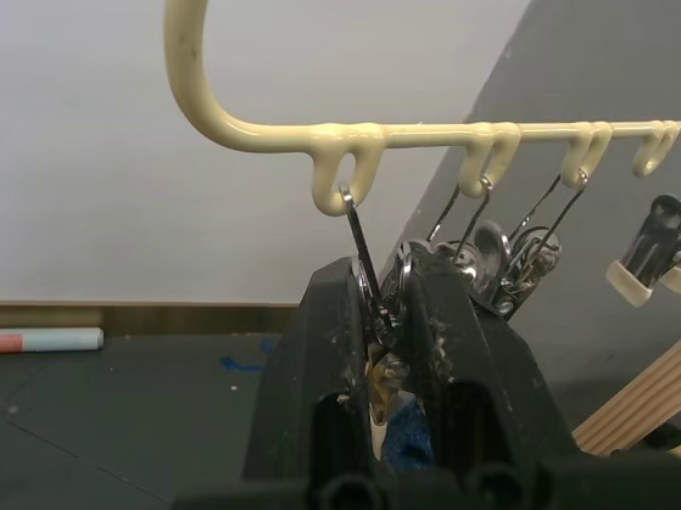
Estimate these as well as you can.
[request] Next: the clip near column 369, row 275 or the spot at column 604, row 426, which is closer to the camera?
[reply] clip near column 369, row 275
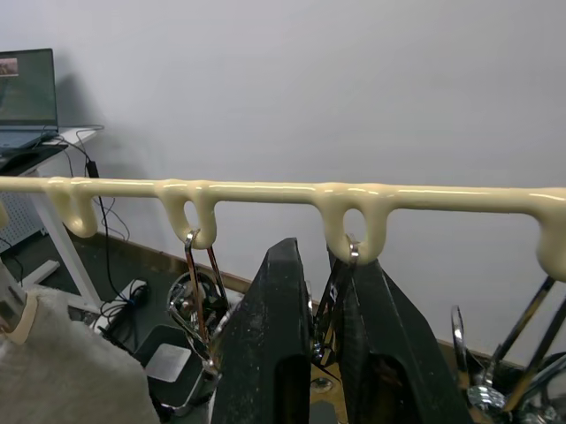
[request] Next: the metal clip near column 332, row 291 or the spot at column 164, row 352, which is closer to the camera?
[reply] metal clip near column 332, row 291
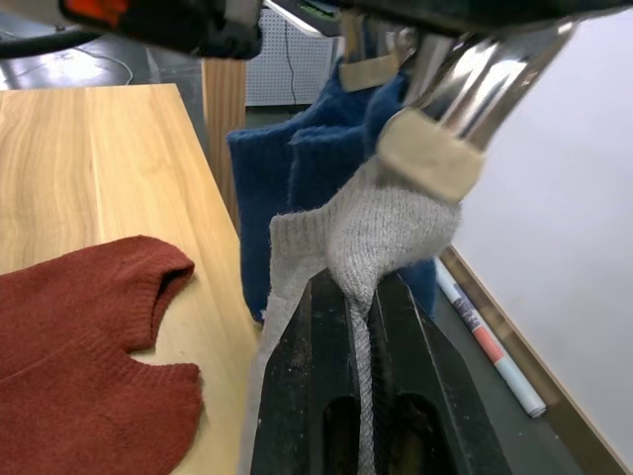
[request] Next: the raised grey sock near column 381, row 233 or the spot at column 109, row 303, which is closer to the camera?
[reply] raised grey sock near column 381, row 233
